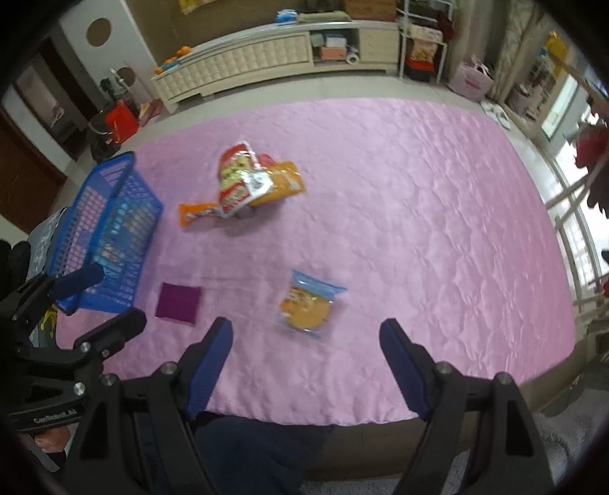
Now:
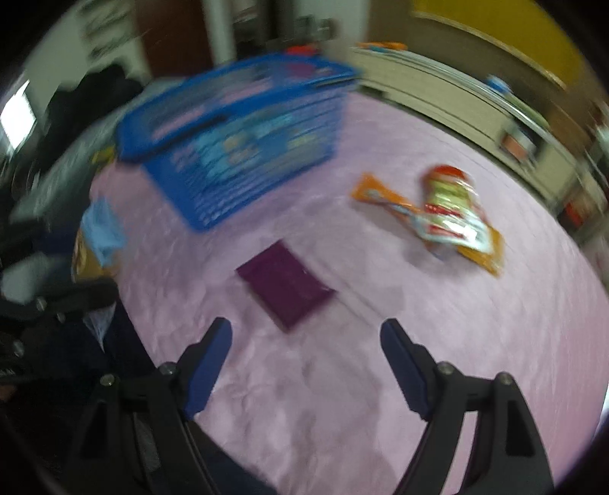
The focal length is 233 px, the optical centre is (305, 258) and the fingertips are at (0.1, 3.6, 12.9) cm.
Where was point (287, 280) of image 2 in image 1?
[179, 299]
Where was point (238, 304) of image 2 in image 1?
[168, 331]
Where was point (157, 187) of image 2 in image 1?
[93, 308]
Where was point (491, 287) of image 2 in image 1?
[300, 202]
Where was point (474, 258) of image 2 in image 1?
[271, 198]
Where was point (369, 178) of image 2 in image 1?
[182, 207]
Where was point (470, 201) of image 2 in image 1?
[252, 161]
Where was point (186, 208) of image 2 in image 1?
[114, 307]
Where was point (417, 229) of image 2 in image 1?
[221, 215]
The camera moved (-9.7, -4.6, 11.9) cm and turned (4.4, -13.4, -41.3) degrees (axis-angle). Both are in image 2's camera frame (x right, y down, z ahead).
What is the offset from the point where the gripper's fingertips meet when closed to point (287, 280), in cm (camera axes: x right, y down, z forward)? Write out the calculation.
Match in image 1: (179, 299)
Lens distortion: too large to triangulate
Estimated depth ≈ 19.9 cm
Right of the camera = (x - centre x) * depth / focal length = (287 - 305) * 19.9 / 233 = -1.5 cm
Down from the camera = (y - centre y) * depth / focal length = (280 - 258) * 19.9 / 233 = 1.9 cm
From the fingertips = (right, down, depth) - fingertips = (-1.5, 1.9, 19.9) - (0.1, 3.6, 12.9) = (-1.6, -1.7, 7.0) cm
Would the fingertips close on that exact spot? no
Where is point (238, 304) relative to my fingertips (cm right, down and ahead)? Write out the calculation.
Match in image 1: (168, 331)
Lens distortion: too large to triangulate
Estimated depth ≈ 19.3 cm
Right of the camera ≈ -5.8 cm
Down from the camera ≈ 3.9 cm
From the fingertips = (right, down, depth) - fingertips = (-5.8, 3.9, 19.3) - (0.1, 3.6, 12.9) = (-5.9, 0.3, 6.4) cm
Would the fingertips close on that exact spot? no
